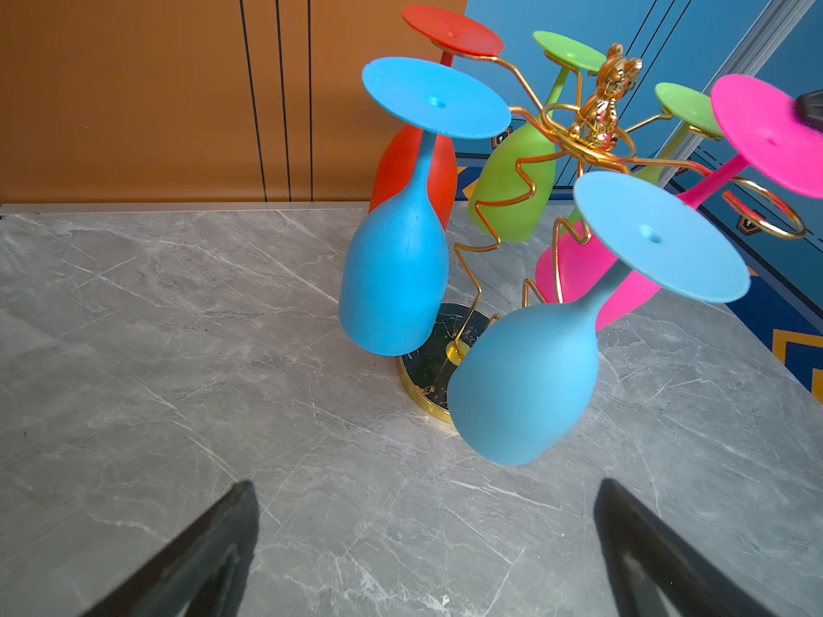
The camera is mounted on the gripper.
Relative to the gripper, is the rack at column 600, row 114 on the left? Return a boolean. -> False
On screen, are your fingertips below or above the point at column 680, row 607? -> Above
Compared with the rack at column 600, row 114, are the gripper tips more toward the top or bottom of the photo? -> Bottom
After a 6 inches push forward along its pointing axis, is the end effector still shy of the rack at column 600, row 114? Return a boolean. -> True
